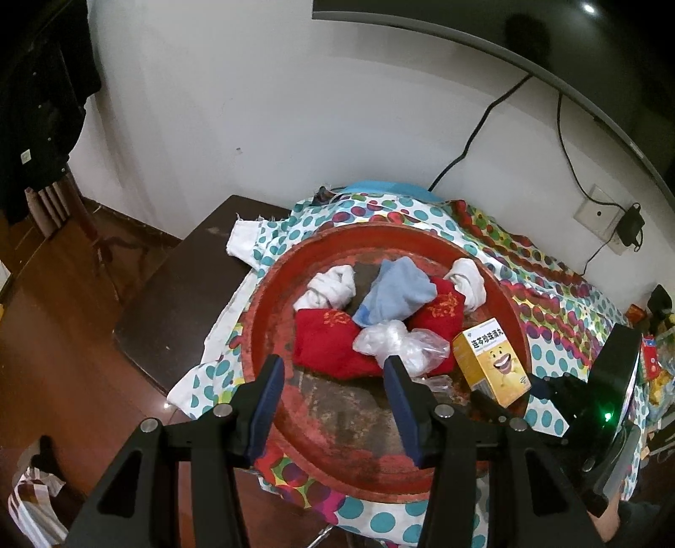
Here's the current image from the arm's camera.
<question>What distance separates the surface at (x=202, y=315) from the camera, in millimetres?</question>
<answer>~438 millimetres</answer>
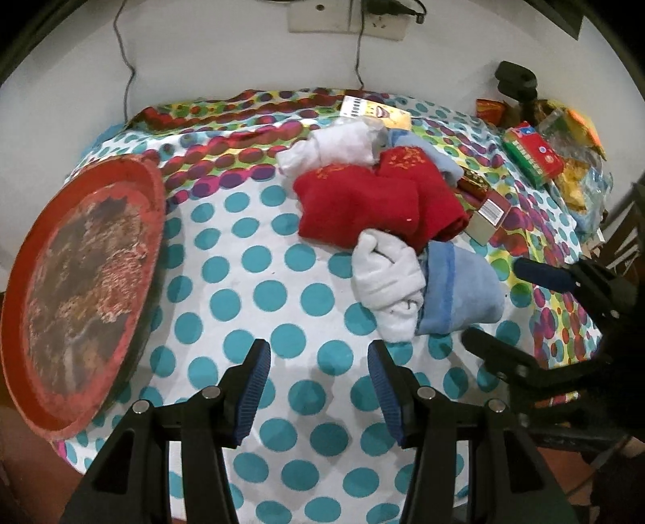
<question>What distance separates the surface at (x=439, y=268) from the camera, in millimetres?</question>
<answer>~163 millimetres</answer>
